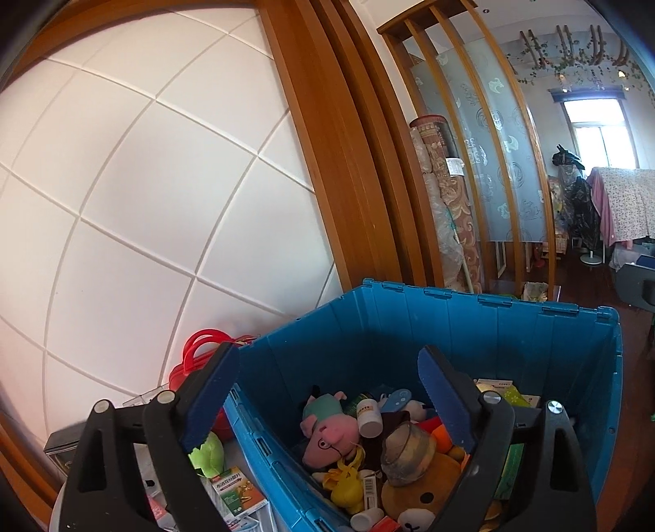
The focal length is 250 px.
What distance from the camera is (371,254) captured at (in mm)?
848

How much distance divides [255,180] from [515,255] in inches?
51.33

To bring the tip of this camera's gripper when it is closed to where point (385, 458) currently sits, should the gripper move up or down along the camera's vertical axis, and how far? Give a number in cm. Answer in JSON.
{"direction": "down", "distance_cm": 16.8}

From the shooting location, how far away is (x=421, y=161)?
997 mm

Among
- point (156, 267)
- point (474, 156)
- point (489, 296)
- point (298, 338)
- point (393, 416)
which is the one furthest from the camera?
point (474, 156)

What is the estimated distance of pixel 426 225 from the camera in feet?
3.131

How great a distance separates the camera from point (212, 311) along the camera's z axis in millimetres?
681

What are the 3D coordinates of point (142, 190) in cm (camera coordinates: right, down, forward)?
(-51.4, -24.2, 53.6)

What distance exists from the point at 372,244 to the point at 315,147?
37.2 centimetres

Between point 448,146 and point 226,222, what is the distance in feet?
3.484

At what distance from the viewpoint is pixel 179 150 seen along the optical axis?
0.581 meters

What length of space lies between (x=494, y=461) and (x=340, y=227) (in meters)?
0.758

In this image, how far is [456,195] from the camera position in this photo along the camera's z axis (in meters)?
1.048

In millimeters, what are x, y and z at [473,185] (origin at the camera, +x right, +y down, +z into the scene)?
(805, -501, 1144)

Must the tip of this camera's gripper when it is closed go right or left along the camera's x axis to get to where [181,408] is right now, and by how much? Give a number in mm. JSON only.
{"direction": "left", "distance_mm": 49}

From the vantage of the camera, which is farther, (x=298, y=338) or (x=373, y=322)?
(x=373, y=322)

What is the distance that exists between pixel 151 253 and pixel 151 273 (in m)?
0.057

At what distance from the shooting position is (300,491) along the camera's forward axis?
0.151 m

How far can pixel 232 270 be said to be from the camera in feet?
2.324

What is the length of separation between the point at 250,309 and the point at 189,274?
0.218m

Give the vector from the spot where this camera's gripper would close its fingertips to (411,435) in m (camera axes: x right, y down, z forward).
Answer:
(0.100, 0.150, 0.108)

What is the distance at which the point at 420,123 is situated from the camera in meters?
0.999

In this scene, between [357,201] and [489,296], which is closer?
[489,296]

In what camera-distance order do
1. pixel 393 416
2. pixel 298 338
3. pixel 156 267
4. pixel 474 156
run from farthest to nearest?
pixel 474 156, pixel 156 267, pixel 298 338, pixel 393 416

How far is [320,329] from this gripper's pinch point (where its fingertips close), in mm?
431

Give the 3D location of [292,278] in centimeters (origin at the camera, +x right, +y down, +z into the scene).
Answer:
(-11.0, 0.8, 82.0)

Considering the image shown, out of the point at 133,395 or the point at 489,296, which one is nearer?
the point at 489,296
